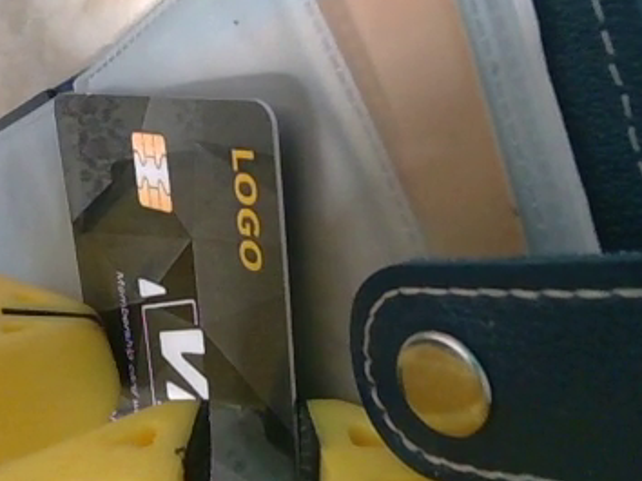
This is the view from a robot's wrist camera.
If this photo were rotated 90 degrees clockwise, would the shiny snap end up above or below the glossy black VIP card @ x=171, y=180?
below
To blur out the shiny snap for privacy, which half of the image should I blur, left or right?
right
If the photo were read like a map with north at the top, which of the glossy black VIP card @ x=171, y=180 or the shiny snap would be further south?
the shiny snap
